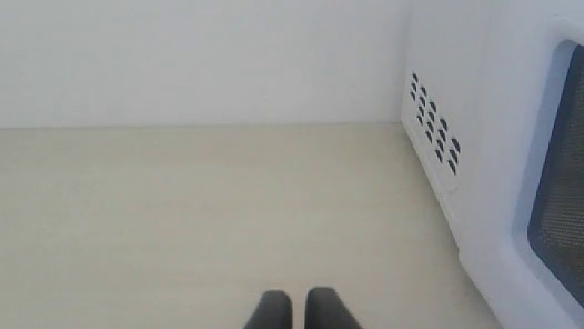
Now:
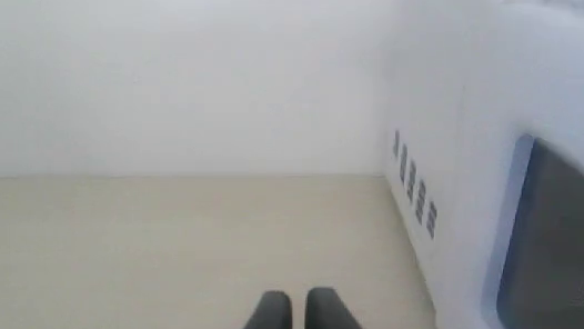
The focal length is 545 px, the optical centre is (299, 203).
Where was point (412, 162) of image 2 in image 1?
[431, 101]
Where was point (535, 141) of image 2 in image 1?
[577, 47]
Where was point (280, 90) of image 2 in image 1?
[290, 31]
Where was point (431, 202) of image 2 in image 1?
[453, 138]
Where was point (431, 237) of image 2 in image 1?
[453, 173]
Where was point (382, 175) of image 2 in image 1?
[398, 120]
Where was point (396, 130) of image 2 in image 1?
[413, 71]
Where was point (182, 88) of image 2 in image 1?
[188, 31]
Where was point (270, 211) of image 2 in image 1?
[282, 159]
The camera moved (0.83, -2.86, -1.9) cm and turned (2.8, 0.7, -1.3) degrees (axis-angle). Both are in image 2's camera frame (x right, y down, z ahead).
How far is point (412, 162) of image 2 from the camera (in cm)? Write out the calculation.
Same point in image 1: (431, 101)
Lens distortion: small
Corrected for the turn = (431, 101) rotated by (-2.8, -0.7, 1.3) degrees = (425, 131)
Parallax in y = 131 - 162 = -31 px
Pixels from centre = 131 - 203 = -72 px
Depth = (focal length * move down - pixels from centre * move ahead) / parallax = (545 * (-2.86) - (-72) * (-1.9)) / (-31) = (-1558.7 - 136.8) / (-31) = -1695.5 / (-31) = 54.7 cm
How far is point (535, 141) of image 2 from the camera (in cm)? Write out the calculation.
Same point in image 1: (577, 47)
Lens distortion: small
Corrected for the turn = (577, 47) rotated by (-2.8, -0.7, 1.3) degrees = (568, 82)
Parallax in y = 82 - 141 = -59 px
Pixels from centre = 82 - 203 = -121 px
Depth = (focal length * move down - pixels from centre * move ahead) / parallax = (545 * (-2.86) - (-121) * (-1.9)) / (-59) = (-1558.7 - 229.9) / (-59) = -1788.6 / (-59) = 30.3 cm
